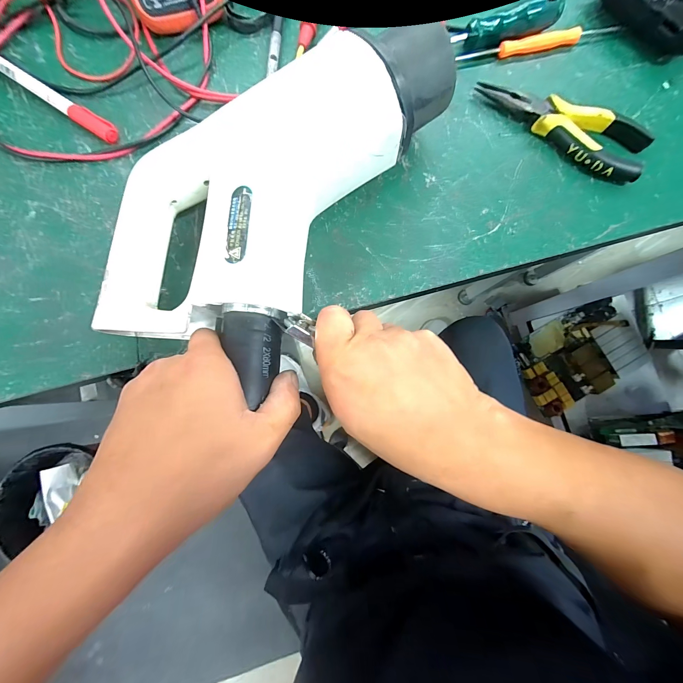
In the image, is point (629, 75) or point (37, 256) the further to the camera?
point (629, 75)

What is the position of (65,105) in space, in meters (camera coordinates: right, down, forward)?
(-0.228, -0.195, 0.246)

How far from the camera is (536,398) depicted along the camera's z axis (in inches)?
31.91

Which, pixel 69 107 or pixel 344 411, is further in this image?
pixel 69 107

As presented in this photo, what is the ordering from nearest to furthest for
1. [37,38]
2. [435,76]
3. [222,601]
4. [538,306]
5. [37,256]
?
[435,76] → [37,256] → [37,38] → [538,306] → [222,601]

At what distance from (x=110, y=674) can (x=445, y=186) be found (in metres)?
1.582

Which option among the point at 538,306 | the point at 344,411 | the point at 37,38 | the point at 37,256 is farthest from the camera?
the point at 538,306

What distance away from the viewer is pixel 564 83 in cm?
28.0

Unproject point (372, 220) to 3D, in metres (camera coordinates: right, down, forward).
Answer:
(0.026, -0.103, 0.252)

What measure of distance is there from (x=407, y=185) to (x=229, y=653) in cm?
131.5

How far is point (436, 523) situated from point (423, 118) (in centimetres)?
43.5

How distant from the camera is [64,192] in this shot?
0.246 meters

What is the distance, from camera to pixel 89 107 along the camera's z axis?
0.846 feet

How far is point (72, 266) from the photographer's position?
0.235 m

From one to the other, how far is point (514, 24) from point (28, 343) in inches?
19.26

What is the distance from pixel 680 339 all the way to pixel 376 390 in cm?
154.4

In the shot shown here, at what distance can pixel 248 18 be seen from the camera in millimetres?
266

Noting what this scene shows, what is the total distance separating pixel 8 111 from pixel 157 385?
312 mm

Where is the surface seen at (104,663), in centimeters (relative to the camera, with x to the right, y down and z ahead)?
(-74.8, 101.4, 93.9)

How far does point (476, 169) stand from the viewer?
263 mm

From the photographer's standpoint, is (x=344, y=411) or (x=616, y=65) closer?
(x=344, y=411)

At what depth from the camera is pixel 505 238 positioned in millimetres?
253

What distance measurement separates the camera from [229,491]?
14.5 centimetres
